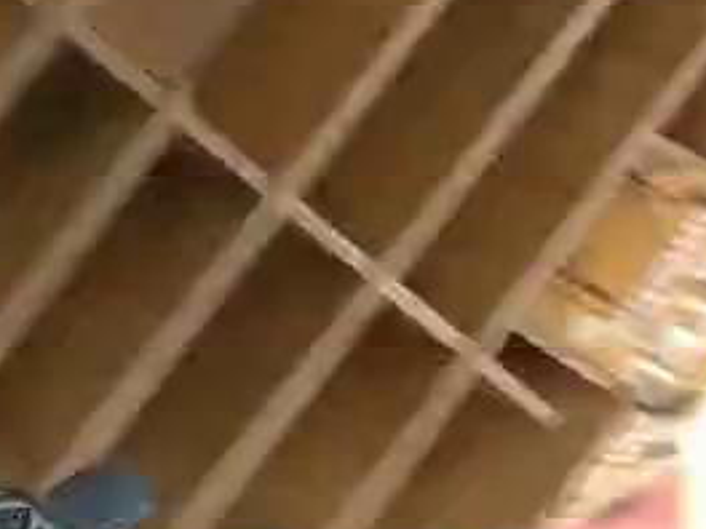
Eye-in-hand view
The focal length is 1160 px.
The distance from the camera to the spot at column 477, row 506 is 0.230 metres.
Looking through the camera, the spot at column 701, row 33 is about 0.237 metres away.
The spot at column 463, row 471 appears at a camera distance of 0.234 metres.
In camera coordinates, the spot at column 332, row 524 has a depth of 0.214 metres.
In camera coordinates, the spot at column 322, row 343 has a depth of 0.211 metres.
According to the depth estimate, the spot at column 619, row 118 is 0.236 metres from the camera.
